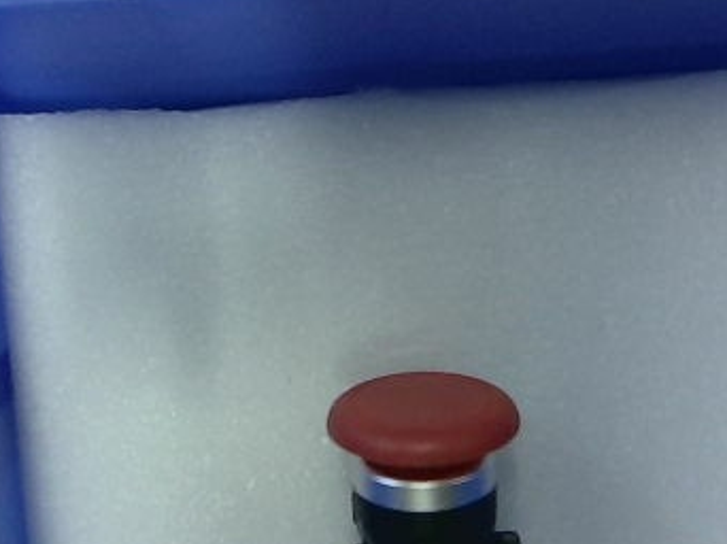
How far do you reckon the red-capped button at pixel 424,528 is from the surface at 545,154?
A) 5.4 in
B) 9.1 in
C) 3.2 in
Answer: C
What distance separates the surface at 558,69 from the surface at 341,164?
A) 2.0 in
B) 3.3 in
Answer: A
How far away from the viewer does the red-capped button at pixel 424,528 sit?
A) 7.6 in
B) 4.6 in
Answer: A
